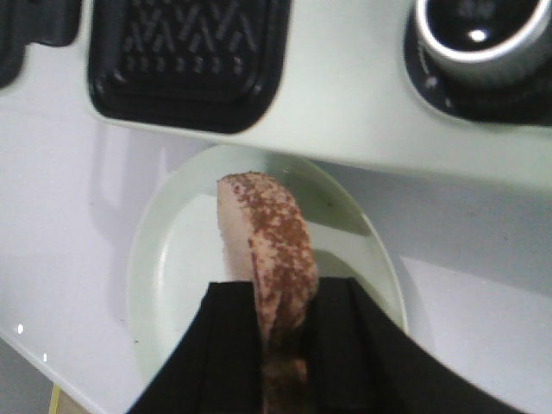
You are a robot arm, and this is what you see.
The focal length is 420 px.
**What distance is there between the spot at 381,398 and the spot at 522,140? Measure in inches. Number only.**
3.2

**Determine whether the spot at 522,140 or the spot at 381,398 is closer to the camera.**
spot at 381,398

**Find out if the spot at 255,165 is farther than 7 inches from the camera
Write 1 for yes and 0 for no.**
1

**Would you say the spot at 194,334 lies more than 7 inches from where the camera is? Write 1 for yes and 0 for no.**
0

